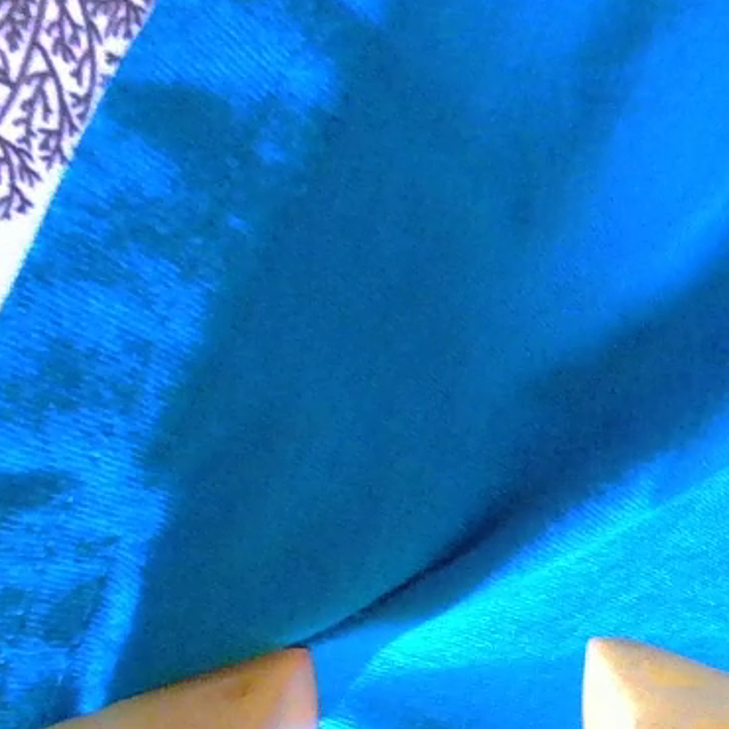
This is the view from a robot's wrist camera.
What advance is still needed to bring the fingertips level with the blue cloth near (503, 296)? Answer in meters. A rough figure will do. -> 0.02 m
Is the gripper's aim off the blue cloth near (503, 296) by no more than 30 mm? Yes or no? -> no
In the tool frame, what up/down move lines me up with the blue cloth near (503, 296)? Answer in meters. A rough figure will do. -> 0.04 m up
